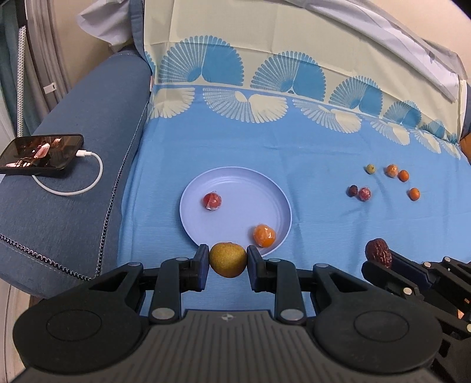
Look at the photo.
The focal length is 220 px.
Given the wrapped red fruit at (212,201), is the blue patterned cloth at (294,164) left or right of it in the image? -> right
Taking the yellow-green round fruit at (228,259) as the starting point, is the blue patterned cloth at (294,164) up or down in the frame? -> up
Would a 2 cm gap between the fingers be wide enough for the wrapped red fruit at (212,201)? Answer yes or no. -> No
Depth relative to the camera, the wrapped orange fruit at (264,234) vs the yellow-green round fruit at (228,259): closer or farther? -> farther
